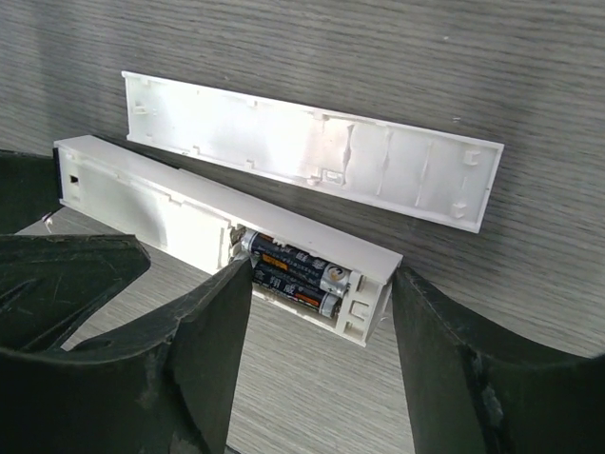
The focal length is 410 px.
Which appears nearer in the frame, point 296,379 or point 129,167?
point 129,167

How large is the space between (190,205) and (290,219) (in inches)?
1.47

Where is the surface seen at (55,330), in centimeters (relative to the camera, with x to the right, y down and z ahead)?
(-8.6, 3.6, 14.8)

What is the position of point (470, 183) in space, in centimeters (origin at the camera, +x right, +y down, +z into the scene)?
(5.3, -1.4, 12.7)

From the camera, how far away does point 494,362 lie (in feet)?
0.196

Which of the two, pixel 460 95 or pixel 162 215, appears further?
pixel 162 215

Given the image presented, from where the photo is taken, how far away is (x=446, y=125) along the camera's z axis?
12.5cm

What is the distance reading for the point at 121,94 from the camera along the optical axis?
0.183 meters

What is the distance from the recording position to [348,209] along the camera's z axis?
151 mm

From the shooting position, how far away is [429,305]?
10.0 centimetres

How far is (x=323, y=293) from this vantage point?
0.456ft

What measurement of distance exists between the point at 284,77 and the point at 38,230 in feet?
0.607

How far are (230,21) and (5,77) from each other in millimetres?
140

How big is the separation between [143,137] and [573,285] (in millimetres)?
175

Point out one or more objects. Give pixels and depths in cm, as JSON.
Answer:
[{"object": "table", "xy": [589, 93], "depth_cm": 10.5}, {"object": "loose back cover", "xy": [313, 160], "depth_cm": 14.9}, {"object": "remote control", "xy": [161, 202], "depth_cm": 16.1}]

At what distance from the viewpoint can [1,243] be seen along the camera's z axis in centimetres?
12.7

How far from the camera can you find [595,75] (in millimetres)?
103

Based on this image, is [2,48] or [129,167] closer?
[129,167]
